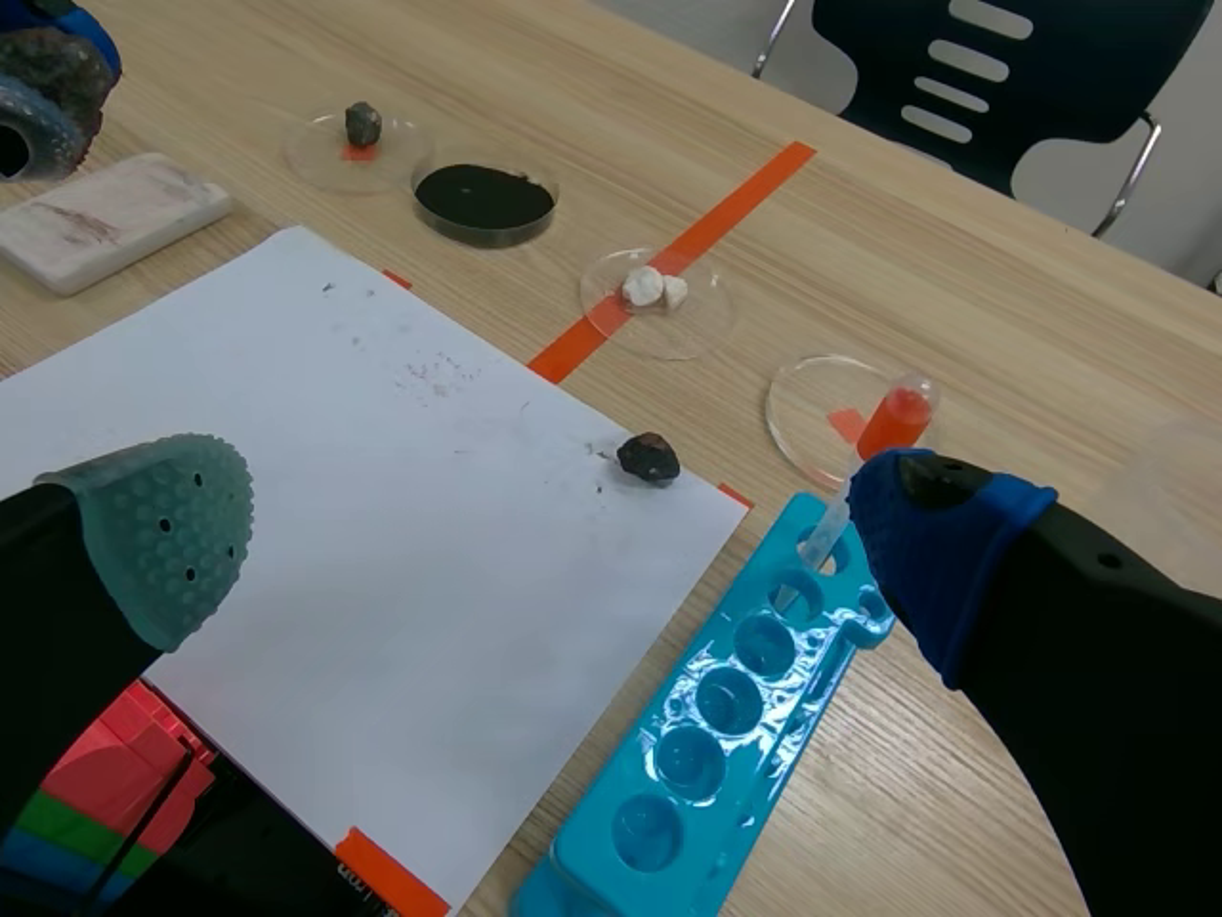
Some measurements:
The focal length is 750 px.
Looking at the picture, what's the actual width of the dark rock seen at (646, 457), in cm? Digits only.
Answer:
2.1
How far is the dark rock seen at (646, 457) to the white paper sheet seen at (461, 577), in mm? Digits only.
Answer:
97
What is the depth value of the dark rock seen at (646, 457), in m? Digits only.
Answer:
0.338
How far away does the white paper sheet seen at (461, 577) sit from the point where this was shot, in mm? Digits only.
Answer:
307
